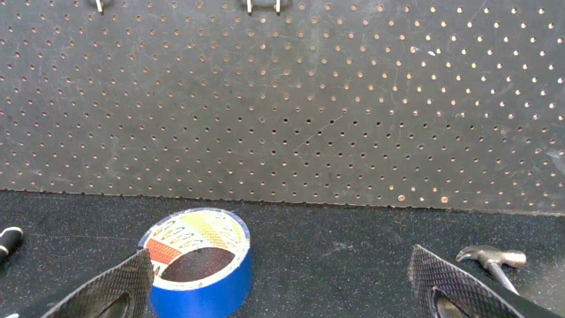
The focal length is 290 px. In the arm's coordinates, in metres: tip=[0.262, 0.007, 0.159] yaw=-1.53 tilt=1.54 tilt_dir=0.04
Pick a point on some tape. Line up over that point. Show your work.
Tape: at (199, 260)
Spot straight below the gripper: below the picture
Gap right in the picture: about -0.081 m
Gap up in the picture: about 0.124 m
Picture right, in the arm's axes = (cos(yaw), sin(yaw)) = (cos(-1.53), sin(-1.53)) = (0.041, -0.999)
Picture up, in the arm's axes = (-sin(yaw), cos(yaw)) = (0.999, 0.041)
Move = gap right * picture right + gap up * picture up = -0.081 * (0.041, -0.999) + 0.124 * (0.999, 0.041) = (0.121, 0.086) m
New position = tip + move = (0.262, 0.007) + (0.121, 0.086) = (0.383, 0.093) m
Length of the move = sqrt(0.121^2 + 0.086^2) = 0.148 m
Lined up before the move (within 0.02 m)? 0.148 >= 0.02, so no
